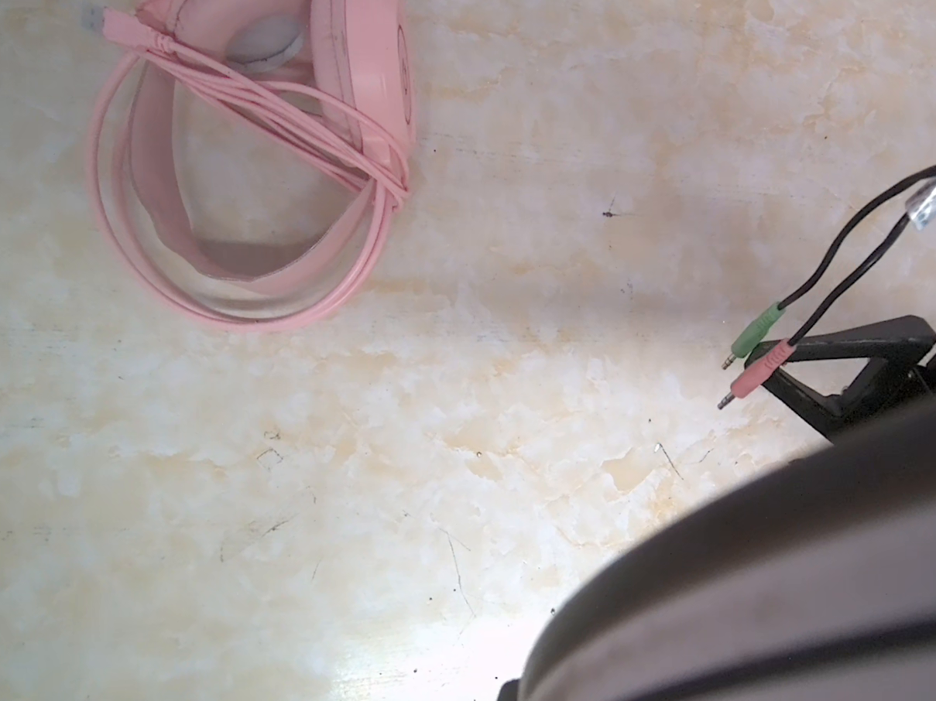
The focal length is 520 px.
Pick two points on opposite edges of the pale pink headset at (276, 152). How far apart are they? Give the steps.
Real size: about 21.1 cm
Opposite edges: (89, 152), (408, 152)
Size in pixels = 408 - 89 = 319 px
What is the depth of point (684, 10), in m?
0.442
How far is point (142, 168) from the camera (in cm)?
30.9
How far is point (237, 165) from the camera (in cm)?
36.0
